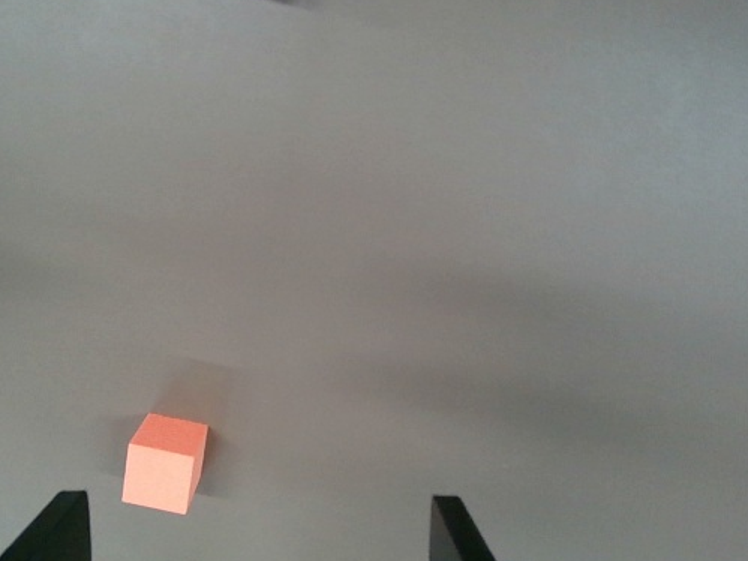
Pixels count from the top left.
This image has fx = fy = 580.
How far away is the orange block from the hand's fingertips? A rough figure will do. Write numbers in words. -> Thirty-eight centimetres
